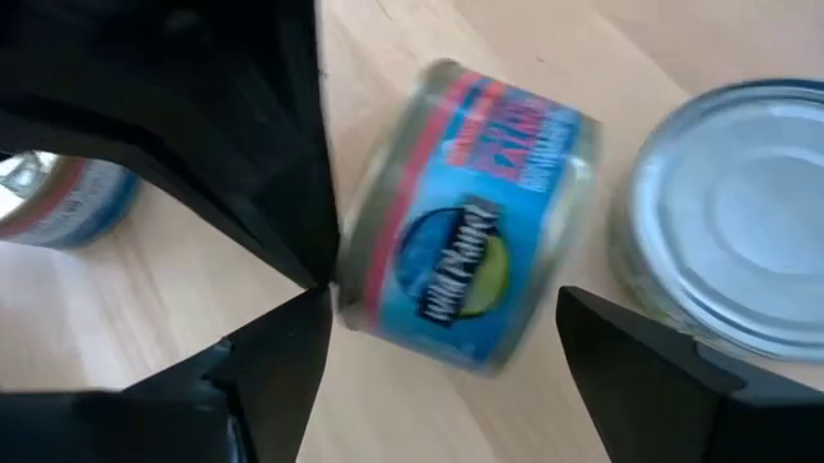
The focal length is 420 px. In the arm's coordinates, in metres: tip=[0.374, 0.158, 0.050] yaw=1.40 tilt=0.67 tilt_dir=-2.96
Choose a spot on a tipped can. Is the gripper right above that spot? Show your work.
Tipped can: pixel (465, 211)
Where the gripper would land: (448, 301)
Offset right in the picture ≈ 0.008 m
Offset up in the picture ≈ 0.017 m
Picture right, in the arm's axes = (cos(yaw), sin(yaw)) = (cos(1.40), sin(1.40)) = (0.170, 0.985)
Picture up, in the arm's axes = (-sin(yaw), cos(yaw)) = (-0.985, 0.170)
Move = offset right × picture right + offset up × picture up = 0.008 × (0.170, 0.985) + 0.017 × (-0.985, 0.170) = (-0.015, 0.011) m
New position = tip + move = (0.374, 0.158) + (-0.015, 0.011) = (0.359, 0.169) m
Distance to move = √((-0.015)² + 0.011²) = 0.019 m
Lined up (within 0.02 m)? 0.019 < 0.02, so yes
